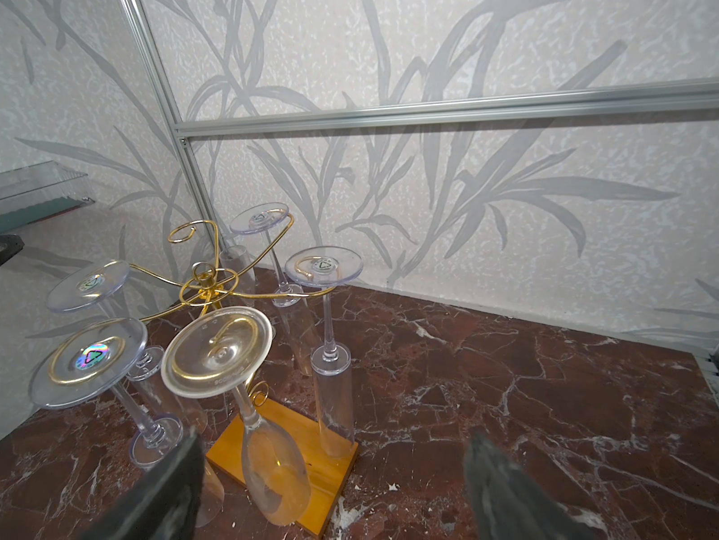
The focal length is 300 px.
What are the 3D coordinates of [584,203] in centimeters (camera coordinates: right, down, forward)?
(38.5, -10.8, 56.7)

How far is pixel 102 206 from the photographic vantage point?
67.8 centimetres

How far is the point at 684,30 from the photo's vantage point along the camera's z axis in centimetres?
43.2

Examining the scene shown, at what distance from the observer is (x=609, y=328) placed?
2.158ft

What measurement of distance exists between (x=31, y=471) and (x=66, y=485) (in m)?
0.090

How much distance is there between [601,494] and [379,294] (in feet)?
1.611

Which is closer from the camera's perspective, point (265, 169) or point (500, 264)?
point (500, 264)

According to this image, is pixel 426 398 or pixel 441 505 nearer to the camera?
pixel 441 505

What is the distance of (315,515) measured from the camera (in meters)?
0.390

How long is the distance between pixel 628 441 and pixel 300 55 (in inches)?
32.40

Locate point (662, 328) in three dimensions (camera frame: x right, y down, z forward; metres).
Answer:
(0.556, 0.101, 0.621)

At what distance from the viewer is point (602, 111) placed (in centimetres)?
46.8

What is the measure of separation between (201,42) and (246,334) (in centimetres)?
76.5

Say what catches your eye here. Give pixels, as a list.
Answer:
- wine glass rack (330, 467)
- round-bowled wine glass (277, 467)

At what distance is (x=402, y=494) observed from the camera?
423mm

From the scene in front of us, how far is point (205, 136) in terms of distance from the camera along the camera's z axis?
80.1 centimetres

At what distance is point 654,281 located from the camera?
1.932ft

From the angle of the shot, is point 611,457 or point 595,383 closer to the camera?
point 611,457
